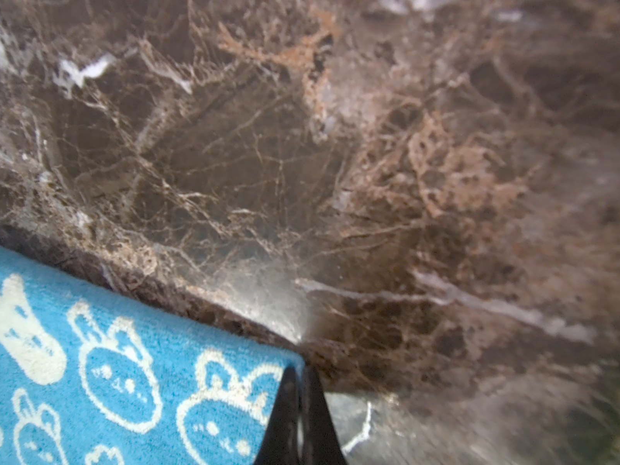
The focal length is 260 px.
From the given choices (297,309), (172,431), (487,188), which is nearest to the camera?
(487,188)

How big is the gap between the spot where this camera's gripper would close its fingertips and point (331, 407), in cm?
1.7

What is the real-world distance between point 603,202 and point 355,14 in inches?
2.98

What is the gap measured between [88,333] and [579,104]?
185 mm

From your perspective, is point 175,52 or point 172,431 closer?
point 175,52

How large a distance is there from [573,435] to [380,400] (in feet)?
0.175

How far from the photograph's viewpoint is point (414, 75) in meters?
0.070

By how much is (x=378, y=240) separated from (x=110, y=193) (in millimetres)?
107

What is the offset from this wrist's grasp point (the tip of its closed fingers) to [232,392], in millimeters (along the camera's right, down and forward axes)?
(-25, 8, 7)

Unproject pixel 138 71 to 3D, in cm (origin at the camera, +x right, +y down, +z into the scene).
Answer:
(-6.1, -5.3, 8.9)

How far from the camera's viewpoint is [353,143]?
0.252 ft

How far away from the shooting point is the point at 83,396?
0.416 ft

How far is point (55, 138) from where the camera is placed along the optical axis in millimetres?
105

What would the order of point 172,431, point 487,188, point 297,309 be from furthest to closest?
point 172,431, point 297,309, point 487,188

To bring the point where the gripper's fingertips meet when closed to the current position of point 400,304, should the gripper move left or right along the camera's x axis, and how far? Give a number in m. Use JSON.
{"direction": "right", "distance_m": 0.033}

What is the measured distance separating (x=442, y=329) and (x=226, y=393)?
0.273 feet

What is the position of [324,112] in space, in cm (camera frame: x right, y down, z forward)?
(0.4, -3.3, 7.7)

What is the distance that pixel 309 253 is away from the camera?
87 millimetres

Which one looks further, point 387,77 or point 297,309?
point 297,309

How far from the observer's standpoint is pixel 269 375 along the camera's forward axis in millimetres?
96

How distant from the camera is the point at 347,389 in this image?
94 mm

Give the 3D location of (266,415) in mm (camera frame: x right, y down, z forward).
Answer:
(-17, 66, 100)

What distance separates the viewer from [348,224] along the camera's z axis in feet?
0.269

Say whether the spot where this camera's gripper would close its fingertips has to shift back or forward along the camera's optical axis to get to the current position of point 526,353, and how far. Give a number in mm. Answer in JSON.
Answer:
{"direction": "back", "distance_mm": 17}

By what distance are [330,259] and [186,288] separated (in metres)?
0.061

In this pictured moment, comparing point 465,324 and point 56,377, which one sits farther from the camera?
point 56,377

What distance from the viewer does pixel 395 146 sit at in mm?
74
